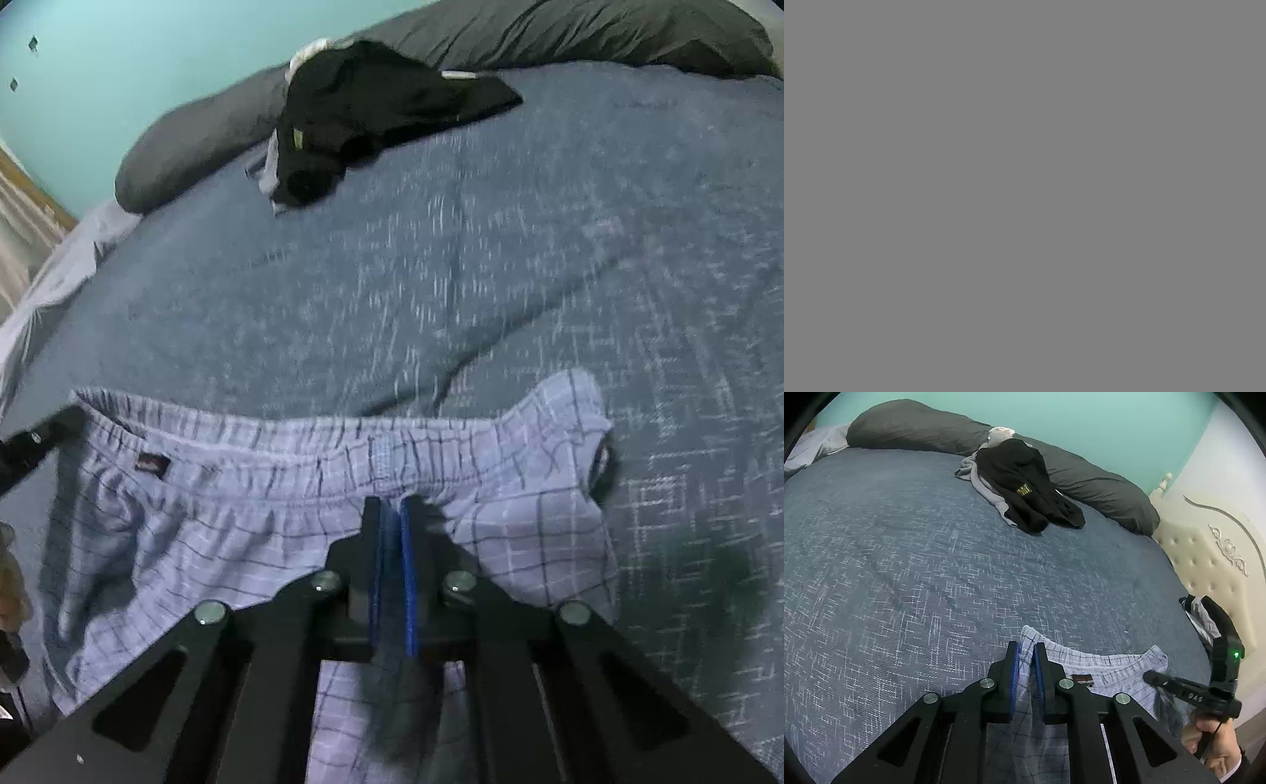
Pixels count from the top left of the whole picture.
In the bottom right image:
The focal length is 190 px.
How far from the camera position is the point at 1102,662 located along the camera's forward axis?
20.7cm

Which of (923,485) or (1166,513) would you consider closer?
(923,485)

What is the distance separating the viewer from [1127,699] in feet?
0.21

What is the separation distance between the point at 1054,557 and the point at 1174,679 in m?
0.30

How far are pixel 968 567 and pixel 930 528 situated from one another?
95mm

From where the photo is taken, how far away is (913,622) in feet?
0.48

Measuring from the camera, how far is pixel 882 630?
0.12 metres

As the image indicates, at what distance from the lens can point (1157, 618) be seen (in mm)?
403

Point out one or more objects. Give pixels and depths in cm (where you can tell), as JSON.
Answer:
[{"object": "cream headboard", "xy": [1206, 560]}, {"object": "bed", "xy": [904, 573], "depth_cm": 17.0}]

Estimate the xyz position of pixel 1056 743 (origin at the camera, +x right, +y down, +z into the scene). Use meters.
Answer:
(0.026, 0.127, 0.122)

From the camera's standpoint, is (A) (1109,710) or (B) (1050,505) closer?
(A) (1109,710)

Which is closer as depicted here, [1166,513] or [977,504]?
[977,504]

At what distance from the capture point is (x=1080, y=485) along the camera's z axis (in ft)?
2.38

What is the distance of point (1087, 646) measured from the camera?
9.04 inches

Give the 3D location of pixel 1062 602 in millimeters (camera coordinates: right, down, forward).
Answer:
(52, 8, 262)

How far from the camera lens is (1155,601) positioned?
46.6 cm

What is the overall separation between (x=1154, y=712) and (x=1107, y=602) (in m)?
0.22

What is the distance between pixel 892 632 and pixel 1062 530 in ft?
1.43
